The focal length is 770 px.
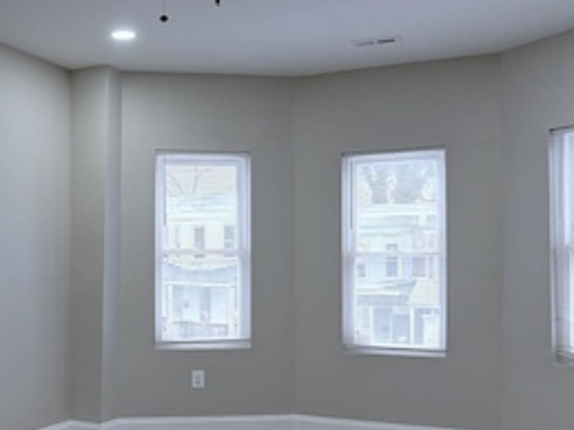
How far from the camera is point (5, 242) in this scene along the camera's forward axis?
4.74 meters

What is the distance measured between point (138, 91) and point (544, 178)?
2794 millimetres

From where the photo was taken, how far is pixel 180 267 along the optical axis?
18.5 feet

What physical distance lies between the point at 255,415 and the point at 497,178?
2.37 meters

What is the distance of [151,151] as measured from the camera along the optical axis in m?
5.57

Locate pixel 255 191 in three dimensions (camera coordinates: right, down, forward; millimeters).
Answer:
(-249, -166, 5759)

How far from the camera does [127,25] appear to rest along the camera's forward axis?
4.51 meters

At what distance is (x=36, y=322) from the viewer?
4.99 metres

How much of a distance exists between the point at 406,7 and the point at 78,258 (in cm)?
271

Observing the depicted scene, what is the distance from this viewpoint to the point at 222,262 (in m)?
5.70

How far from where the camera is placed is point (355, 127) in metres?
5.77

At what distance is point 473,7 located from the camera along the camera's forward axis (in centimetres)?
456

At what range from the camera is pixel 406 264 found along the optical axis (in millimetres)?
5645

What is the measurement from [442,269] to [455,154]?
0.80 m

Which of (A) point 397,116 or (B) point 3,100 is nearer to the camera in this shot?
(B) point 3,100

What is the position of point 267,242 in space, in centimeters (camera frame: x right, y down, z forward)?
(-17, 21, 575)

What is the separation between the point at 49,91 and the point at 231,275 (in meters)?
1.87

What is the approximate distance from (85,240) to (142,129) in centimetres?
92

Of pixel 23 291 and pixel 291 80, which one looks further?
pixel 291 80

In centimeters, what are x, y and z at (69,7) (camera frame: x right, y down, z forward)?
(-119, -113, 415)
